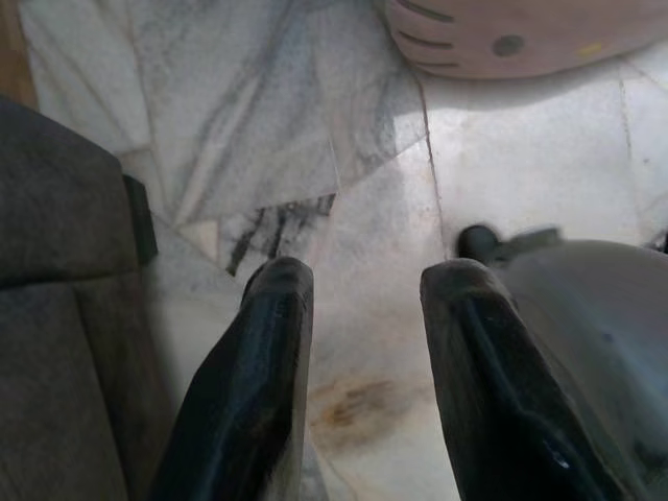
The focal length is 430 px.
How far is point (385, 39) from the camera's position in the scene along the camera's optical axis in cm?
60.9

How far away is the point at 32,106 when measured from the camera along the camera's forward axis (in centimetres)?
70.2

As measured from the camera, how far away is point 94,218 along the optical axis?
0.53m

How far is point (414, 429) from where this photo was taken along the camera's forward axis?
64.0 centimetres

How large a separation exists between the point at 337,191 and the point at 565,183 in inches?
12.70

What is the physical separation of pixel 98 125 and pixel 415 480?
764 millimetres

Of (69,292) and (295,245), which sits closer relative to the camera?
(69,292)

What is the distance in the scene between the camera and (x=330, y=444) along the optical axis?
665mm

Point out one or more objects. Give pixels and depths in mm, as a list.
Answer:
- marble floor (521, 157): 592 mm

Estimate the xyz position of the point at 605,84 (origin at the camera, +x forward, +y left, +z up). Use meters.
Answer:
(0.570, -0.372, 0.225)

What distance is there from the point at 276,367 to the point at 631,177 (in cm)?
67.3

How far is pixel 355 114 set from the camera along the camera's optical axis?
62.2 centimetres

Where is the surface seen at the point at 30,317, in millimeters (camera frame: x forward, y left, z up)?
(416, 301, -69)

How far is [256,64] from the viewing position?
64.2 cm

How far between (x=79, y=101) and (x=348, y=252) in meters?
0.51

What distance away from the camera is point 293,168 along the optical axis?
0.64m

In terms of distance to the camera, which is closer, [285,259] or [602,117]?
[285,259]

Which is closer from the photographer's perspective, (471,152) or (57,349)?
(57,349)
